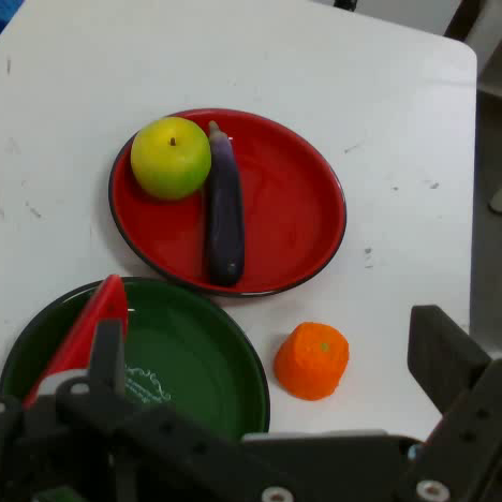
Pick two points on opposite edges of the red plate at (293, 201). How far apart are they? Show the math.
True span ≈ 24.0 cm
Endpoints: (109, 202), (343, 202)
Apparent span = 343 - 109 = 234 px
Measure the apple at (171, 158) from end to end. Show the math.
True span ≈ 8.4 cm
Endpoints: (171, 117), (171, 200)
Apparent span = 200 - 117 = 83 px
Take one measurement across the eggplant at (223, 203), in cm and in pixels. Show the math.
True span ≈ 3.3 cm
Endpoints: (208, 203), (241, 203)
Apparent span = 241 - 208 = 33 px
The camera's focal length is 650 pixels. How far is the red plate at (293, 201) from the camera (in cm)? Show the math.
Depth = focal length × true span / apparent span = 650 × 24.0 / 234 = 66.7 cm
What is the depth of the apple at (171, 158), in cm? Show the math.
Depth = focal length × true span / apparent span = 650 × 8.4 / 83 = 65.8 cm
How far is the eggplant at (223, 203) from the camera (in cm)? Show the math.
Depth = focal length × true span / apparent span = 650 × 3.3 / 33 = 65.0 cm
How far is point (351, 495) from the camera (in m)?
0.10
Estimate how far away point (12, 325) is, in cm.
58.2
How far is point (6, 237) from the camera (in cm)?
63.5
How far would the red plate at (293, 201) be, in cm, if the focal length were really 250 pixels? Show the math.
Depth = focal length × true span / apparent span = 250 × 24.0 / 234 = 25.6 cm
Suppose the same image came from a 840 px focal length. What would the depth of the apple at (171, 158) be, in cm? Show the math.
Depth = focal length × true span / apparent span = 840 × 8.4 / 83 = 85.0 cm
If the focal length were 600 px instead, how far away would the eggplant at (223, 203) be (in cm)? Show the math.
Depth = focal length × true span / apparent span = 600 × 3.3 / 33 = 60.0 cm
